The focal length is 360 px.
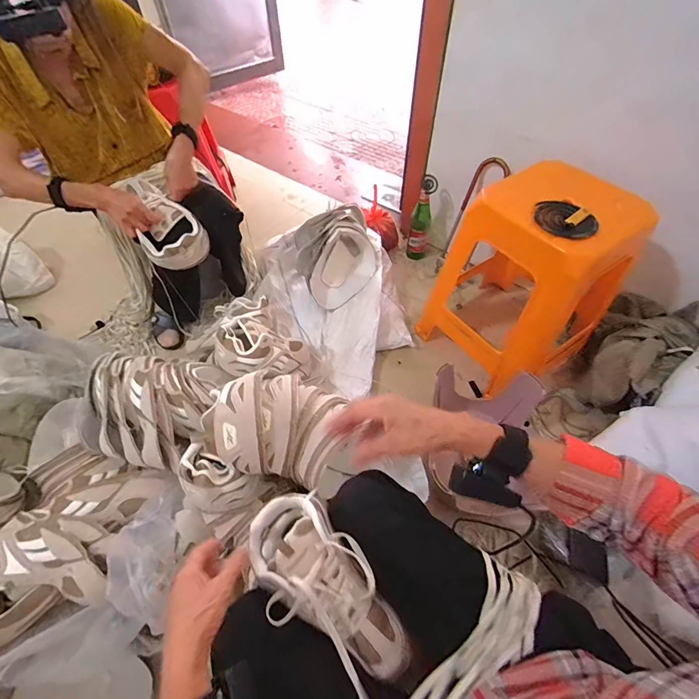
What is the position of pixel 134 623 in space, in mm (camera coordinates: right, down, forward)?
(-367, 469, 622)

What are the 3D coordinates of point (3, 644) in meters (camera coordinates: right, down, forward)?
(-0.546, 0.466, 0.574)

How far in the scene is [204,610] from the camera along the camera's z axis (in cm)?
36.6

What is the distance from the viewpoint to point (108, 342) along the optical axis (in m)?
1.14

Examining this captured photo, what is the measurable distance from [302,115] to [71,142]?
1.69 metres

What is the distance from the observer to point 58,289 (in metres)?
1.32

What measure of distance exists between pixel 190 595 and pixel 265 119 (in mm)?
2506

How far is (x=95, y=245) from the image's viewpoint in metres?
1.55

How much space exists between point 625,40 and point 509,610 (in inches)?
46.60

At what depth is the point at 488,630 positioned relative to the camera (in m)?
0.41

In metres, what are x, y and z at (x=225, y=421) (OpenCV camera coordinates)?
(-0.177, 0.103, 0.522)

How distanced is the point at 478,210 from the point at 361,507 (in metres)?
0.67

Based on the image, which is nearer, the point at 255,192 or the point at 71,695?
the point at 71,695

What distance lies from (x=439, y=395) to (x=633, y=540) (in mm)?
604

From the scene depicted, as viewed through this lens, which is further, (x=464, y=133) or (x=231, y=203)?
(x=464, y=133)

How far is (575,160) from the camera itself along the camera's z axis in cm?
121.6

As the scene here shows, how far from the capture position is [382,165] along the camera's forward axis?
1.93m

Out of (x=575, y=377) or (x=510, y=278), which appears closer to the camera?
(x=575, y=377)

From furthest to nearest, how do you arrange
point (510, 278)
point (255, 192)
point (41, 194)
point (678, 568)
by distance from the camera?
point (255, 192), point (510, 278), point (41, 194), point (678, 568)

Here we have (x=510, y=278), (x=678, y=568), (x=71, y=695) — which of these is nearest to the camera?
(x=678, y=568)

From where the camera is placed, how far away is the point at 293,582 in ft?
1.45

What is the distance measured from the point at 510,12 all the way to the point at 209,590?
1.61 m

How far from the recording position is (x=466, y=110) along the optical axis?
129.3 cm
